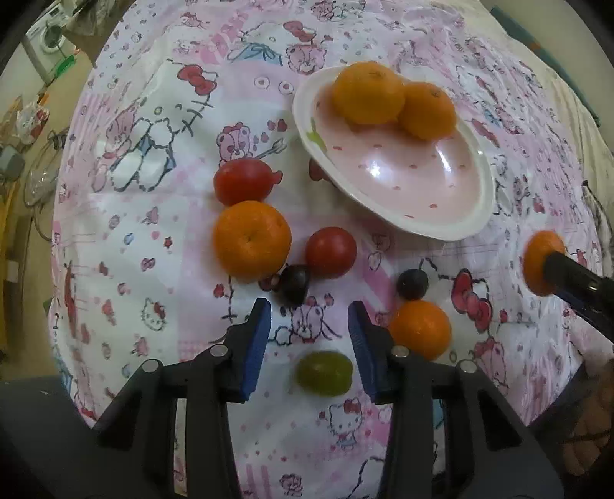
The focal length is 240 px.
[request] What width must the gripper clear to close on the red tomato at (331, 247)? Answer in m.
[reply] 0.030 meters
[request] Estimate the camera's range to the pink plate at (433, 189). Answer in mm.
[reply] 184 millimeters
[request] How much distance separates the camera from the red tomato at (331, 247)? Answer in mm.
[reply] 135 millimeters
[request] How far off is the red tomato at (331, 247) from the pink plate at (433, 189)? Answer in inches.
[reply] 4.7 inches
